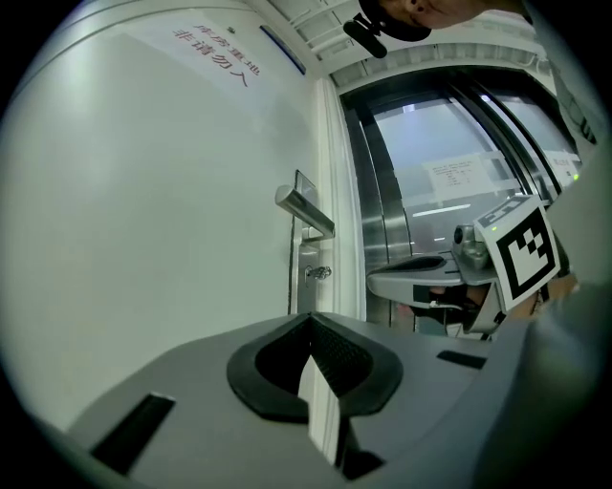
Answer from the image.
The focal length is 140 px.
Depth to point <187, 249>, please. [mm] Leave out the unit. 110
What is the distance between the camera and point <331, 350> (mm)? Leave out the unit. 76
Estimate the camera's range to point <378, 116>. [mm] Leave out the unit. 745
Assess if point <188, 272> is at a larger distance from the camera than point <408, 166>. Answer yes or no. No.
Distance between point <237, 168> and point <184, 222> please
[mm] Leave out the unit. 95
Estimate how far from the lens point <184, 222> is. [mm] Leave out the unit. 109
